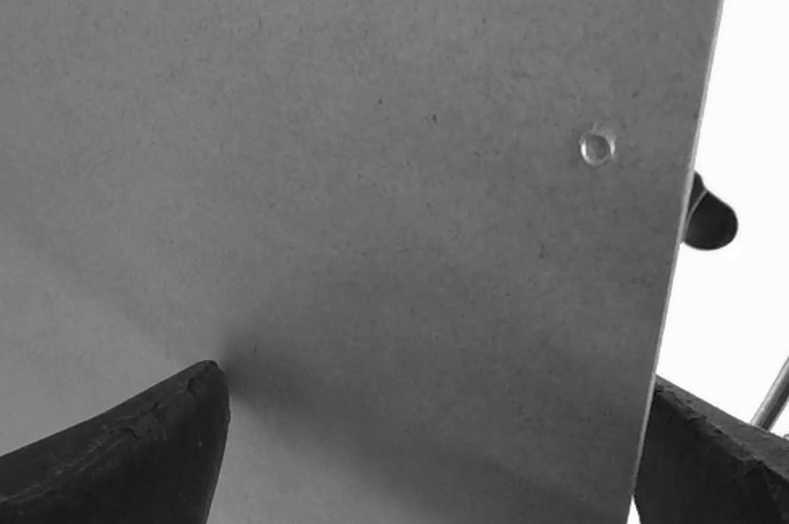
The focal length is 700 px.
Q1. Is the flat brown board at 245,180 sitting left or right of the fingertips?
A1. left

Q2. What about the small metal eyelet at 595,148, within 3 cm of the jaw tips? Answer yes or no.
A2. No

